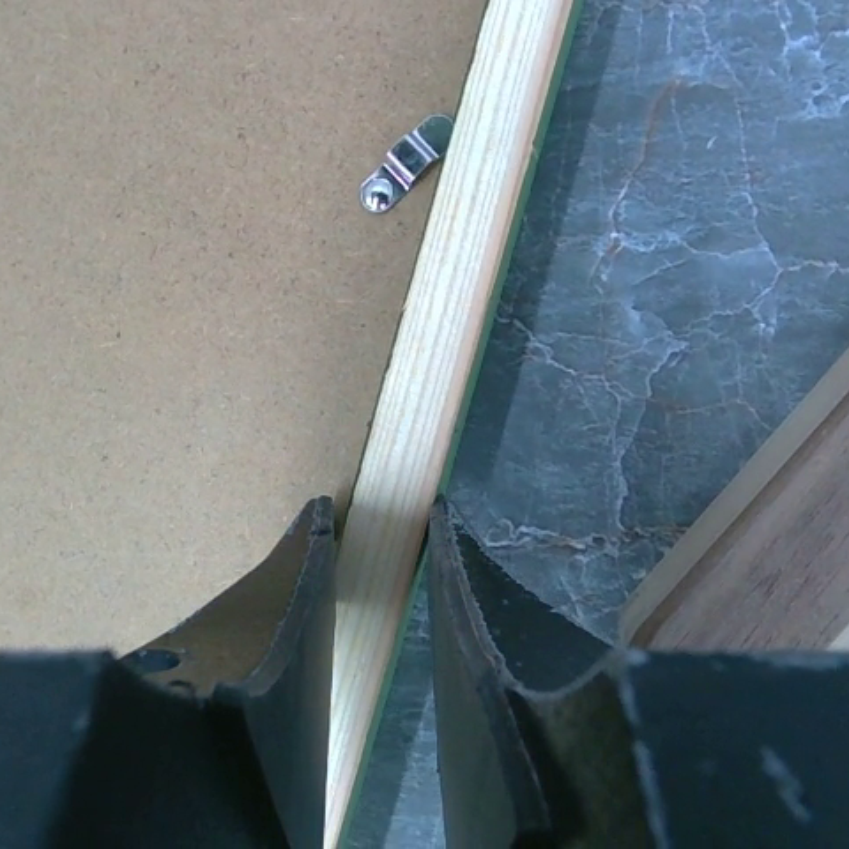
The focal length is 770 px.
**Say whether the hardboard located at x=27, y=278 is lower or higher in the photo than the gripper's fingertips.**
higher

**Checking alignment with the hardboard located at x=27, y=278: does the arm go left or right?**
left

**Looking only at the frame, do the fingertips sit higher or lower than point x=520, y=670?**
higher

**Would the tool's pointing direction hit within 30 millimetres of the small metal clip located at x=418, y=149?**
no

